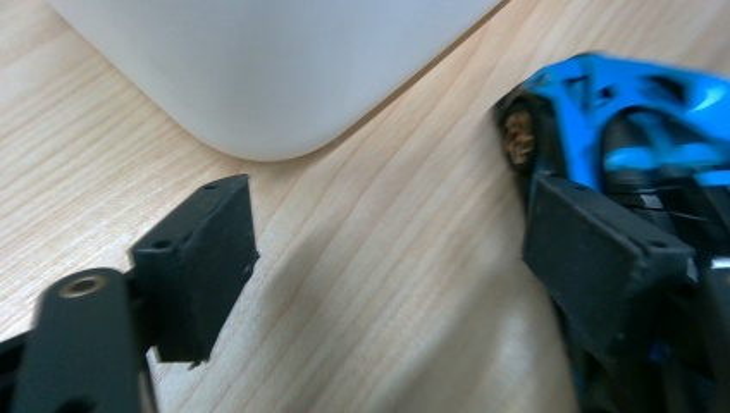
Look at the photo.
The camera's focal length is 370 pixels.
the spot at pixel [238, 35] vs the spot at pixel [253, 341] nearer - the spot at pixel [238, 35]
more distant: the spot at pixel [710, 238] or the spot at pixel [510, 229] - the spot at pixel [510, 229]
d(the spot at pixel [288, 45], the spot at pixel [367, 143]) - 6 centimeters
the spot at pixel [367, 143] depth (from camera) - 13 centimeters
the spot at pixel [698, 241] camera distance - 8 centimeters
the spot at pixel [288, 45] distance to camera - 8 centimeters
